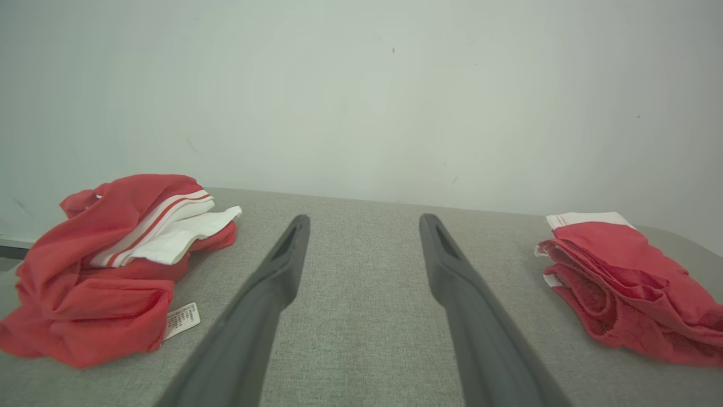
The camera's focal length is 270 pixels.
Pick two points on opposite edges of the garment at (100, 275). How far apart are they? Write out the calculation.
Physical size ≈ 15.5 cm
Edges: (67, 363), (138, 175)
Size in pixels = √((138 − 67)² + (363 − 175)²) = 201 px
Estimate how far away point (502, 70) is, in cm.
53.2
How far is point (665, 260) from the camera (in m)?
0.277
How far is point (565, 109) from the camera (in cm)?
56.7
